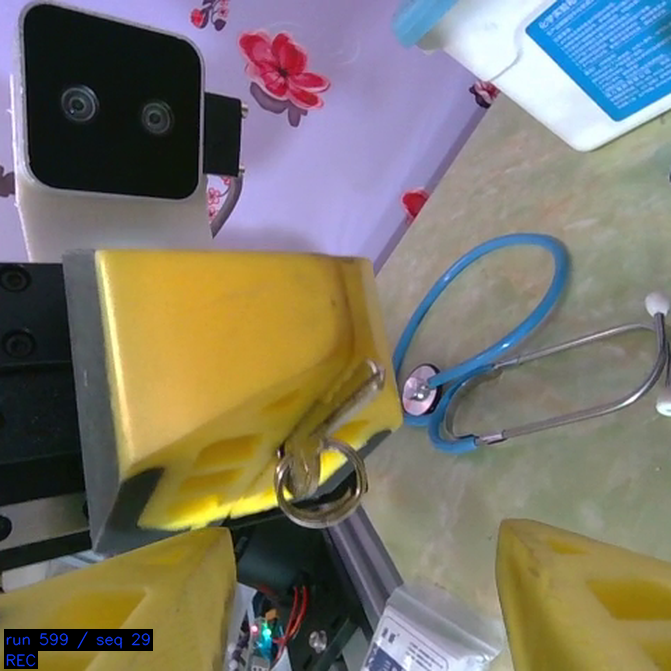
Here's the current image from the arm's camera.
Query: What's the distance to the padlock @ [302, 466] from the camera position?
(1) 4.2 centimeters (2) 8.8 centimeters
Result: 2
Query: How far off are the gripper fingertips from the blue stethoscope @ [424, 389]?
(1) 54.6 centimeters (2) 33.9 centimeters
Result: 2
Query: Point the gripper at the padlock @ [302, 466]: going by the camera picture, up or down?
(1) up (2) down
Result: 1
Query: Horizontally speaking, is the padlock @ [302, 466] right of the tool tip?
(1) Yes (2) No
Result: 2
